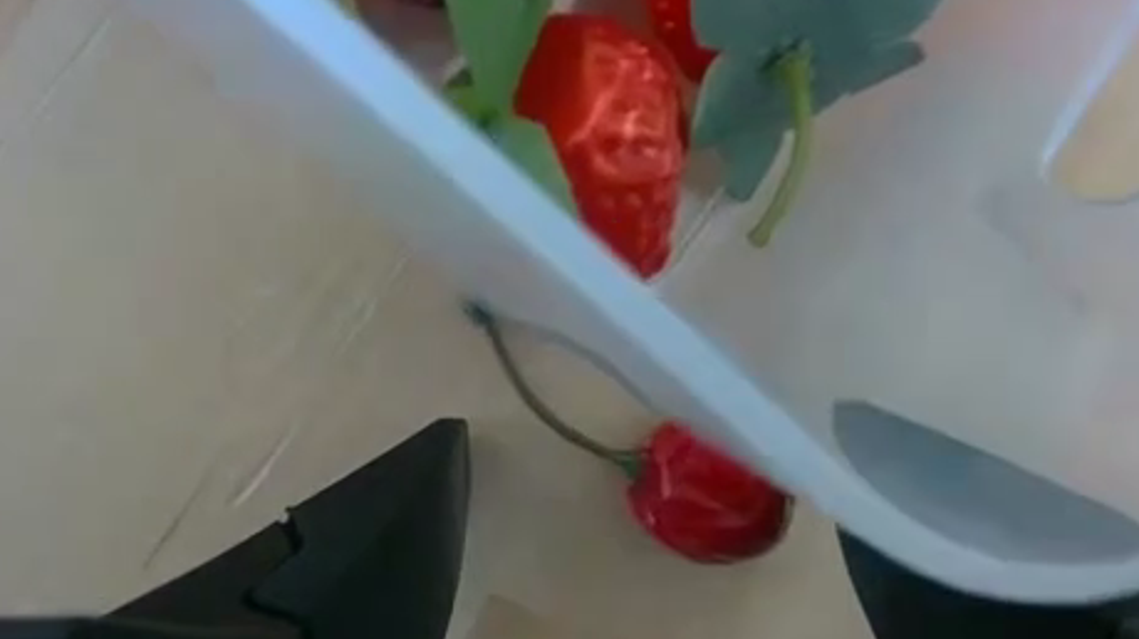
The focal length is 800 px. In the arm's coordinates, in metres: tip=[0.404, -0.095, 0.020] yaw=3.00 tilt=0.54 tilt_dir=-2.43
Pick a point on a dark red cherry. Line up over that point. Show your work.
Dark red cherry: pixel (709, 494)
Where the gripper would land: (653, 454)
Error right in the picture ≈ 0.006 m
Error up in the picture ≈ -0.004 m
Picture right, in the arm's axes = (cos(yaw), sin(yaw)) = (cos(3.00), sin(3.00)) = (-0.990, 0.141)
Picture up, in the arm's axes = (-sin(yaw), cos(yaw)) = (-0.141, -0.990)
Move = error right × picture right + error up × picture up = 0.006 × (-0.990, 0.141) + (-0.004) × (-0.141, -0.990) = (-0.005, 0.005) m
Target = tip + move = (0.404, -0.095) + (-0.005, 0.005) = (0.399, -0.090) m
Length of the move = √((-0.005)² + 0.005²) = 0.007 m
Lined up to begin with (within 0.02 m)? 0.007 < 0.02, so yes
